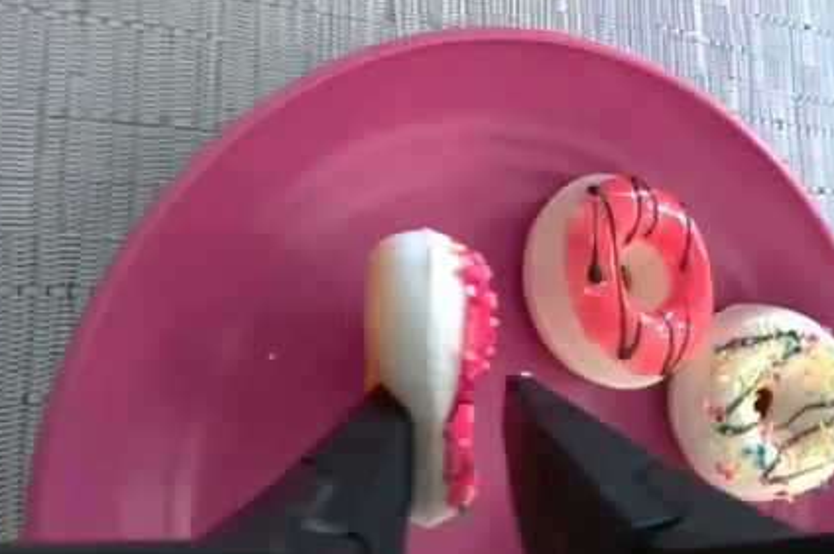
Side of the red-iced donut at pixel (616, 276) the gripper is on (as seen in the image): left
In this image, the farther of the magenta plate at pixel (235, 268) and the yellow-sprinkled donut at pixel (762, 403) from the gripper's fingertips is the yellow-sprinkled donut.
the on-screen vertical direction for getting the yellow-sprinkled donut at pixel (762, 403) to the red-iced donut at pixel (616, 276) is up
